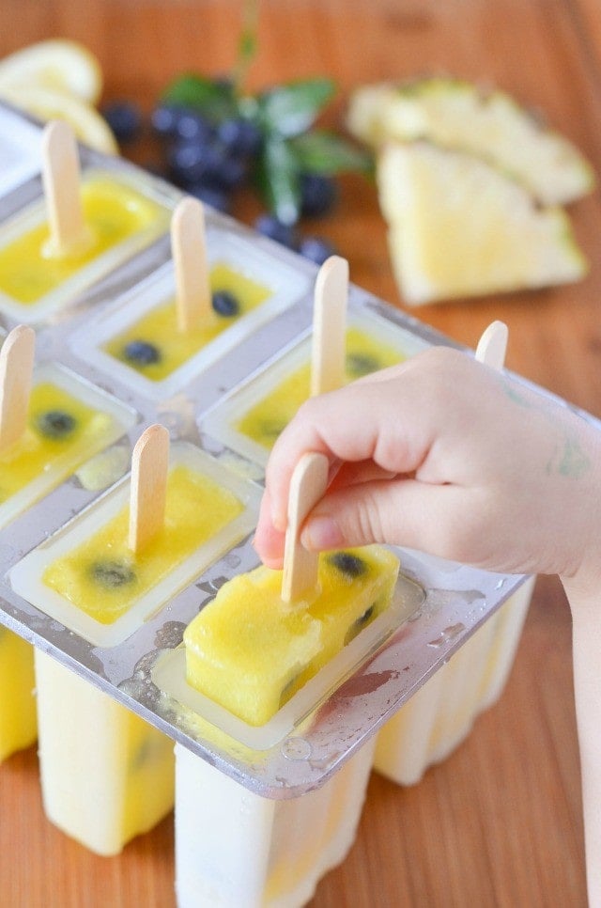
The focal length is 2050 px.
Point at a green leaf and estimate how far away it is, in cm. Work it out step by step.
Pixel: (279, 180)
Endpoints: (271, 135), (287, 223)
Size in the image = sqrt((287 - 271)**2 + (223 - 135)**2) = 89 px
Physical size ~ 3.3 cm
Depth = focal length * physical size / size in the image = 2050 * 3.3 / 89 = 76.0 cm
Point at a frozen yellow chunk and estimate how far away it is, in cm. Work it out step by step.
Pixel: (280, 633)
Endpoints: (192, 685), (396, 561)
Size in the image = sqrt((396 - 192)**2 + (685 - 561)**2) = 239 px
Physical size ~ 5.9 cm
Depth = focal length * physical size / size in the image = 2050 * 5.9 / 239 = 50.6 cm
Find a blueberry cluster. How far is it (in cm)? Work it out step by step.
Pixel: (223, 164)
Endpoints: (114, 102), (335, 249)
Size in the image = sqrt((335 - 114)**2 + (249 - 102)**2) = 265 px
Physical size ~ 9.8 cm
Depth = focal length * physical size / size in the image = 2050 * 9.8 / 265 = 75.8 cm
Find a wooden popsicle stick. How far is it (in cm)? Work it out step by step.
Pixel: (297, 515)
Endpoints: (293, 602), (312, 453)
Size in the image = sqrt((312 - 293)**2 + (602 - 453)**2) = 150 px
Physical size ~ 3.5 cm
Depth = focal length * physical size / size in the image = 2050 * 3.5 / 150 = 47.8 cm
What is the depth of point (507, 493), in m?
0.46
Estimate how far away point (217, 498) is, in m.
0.55
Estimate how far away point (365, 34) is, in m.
0.84
